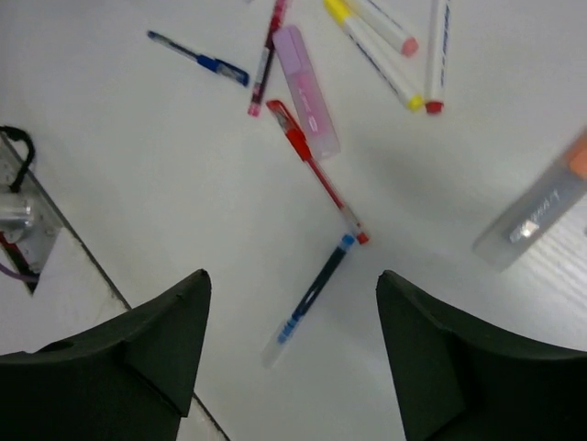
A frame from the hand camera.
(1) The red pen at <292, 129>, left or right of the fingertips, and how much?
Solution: left: 0.002 m
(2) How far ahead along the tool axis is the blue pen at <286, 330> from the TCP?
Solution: roughly 0.056 m
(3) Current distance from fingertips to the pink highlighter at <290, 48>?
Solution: roughly 0.222 m
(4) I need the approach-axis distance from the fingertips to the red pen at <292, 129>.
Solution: roughly 0.180 m
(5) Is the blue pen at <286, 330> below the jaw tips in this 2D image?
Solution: yes
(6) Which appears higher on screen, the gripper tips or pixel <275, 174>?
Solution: pixel <275, 174>
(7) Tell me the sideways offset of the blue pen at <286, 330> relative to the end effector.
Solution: left: 0.008 m
